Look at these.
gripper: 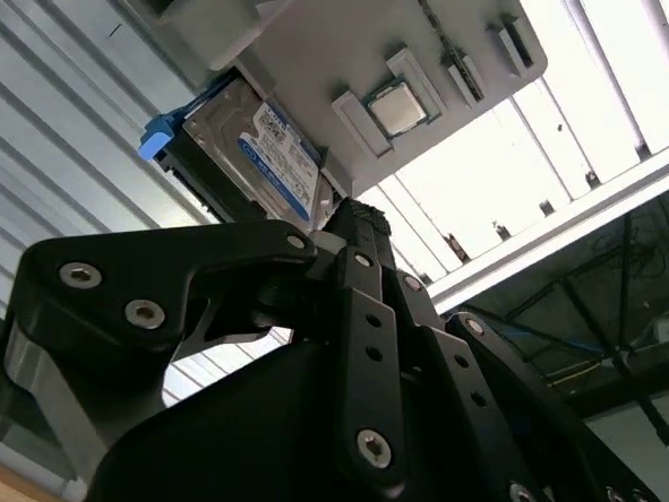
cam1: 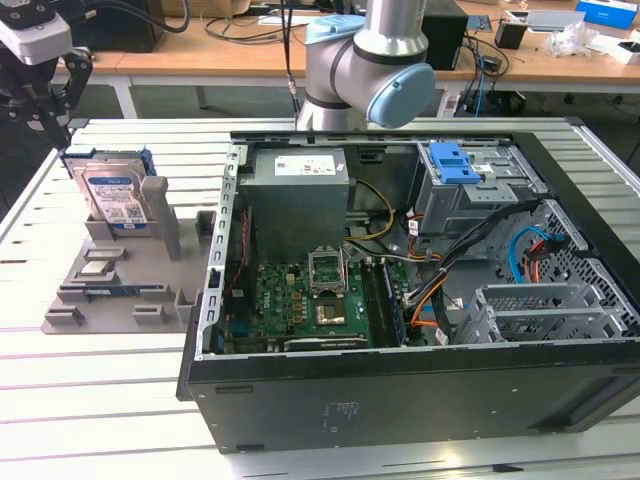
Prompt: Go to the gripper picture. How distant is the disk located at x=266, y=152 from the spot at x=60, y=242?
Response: Approx. 18.6 cm

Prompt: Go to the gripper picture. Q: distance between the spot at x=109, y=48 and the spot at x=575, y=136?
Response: Approx. 35.6 cm

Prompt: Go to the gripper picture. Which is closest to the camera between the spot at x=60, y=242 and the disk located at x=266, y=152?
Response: The spot at x=60, y=242

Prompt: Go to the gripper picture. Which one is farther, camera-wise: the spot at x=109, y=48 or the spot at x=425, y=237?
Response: The spot at x=425, y=237

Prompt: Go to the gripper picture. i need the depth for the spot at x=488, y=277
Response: Approx. 41.6 cm

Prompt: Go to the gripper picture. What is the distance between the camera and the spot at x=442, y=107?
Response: Approx. 32.0 cm

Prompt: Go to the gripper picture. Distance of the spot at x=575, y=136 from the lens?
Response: Approx. 34.6 cm

